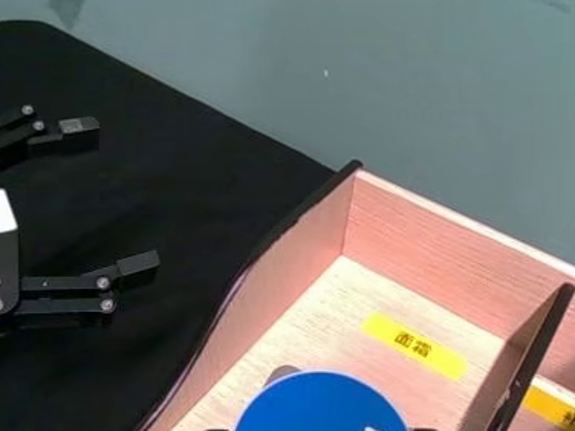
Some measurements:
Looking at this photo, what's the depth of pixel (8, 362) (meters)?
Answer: 0.353 m
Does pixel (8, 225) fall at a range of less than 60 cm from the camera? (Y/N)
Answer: Y
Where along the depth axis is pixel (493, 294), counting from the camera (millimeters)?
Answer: 271 mm
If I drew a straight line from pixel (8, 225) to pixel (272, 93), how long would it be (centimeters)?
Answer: 32.6 cm
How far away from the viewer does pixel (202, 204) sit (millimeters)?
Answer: 478 mm
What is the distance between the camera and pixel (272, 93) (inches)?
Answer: 21.2 in
